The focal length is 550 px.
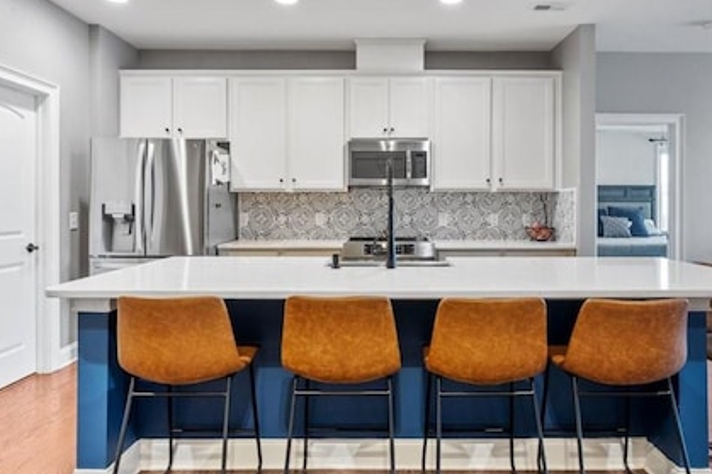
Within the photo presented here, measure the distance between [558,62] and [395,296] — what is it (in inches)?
142

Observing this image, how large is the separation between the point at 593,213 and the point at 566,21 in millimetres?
1504

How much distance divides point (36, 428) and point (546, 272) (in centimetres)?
275

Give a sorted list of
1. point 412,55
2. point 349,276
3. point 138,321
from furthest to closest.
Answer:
point 412,55 > point 349,276 > point 138,321

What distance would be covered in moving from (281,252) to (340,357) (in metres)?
2.65

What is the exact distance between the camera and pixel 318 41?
471 cm

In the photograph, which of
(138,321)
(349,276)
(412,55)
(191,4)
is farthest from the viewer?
(412,55)

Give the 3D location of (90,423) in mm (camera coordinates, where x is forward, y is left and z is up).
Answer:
(2297, 1043, -734)

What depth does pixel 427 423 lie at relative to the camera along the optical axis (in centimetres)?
240

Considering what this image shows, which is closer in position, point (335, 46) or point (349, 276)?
point (349, 276)

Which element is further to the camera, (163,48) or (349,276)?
(163,48)

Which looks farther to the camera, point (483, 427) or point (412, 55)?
point (412, 55)

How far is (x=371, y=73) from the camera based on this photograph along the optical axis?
470cm

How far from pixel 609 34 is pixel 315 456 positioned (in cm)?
399

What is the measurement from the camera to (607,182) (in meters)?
9.16

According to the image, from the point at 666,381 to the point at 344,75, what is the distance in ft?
11.4

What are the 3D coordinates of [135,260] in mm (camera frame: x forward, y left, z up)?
(4229, 1630, -168)

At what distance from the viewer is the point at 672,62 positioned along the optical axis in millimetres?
4949

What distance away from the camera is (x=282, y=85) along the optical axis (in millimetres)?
4762

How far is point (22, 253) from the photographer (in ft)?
12.7

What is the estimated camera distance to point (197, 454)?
101 inches

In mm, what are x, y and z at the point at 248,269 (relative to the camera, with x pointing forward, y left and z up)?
(2671, 503, -148)

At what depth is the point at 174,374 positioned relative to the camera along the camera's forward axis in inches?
80.7
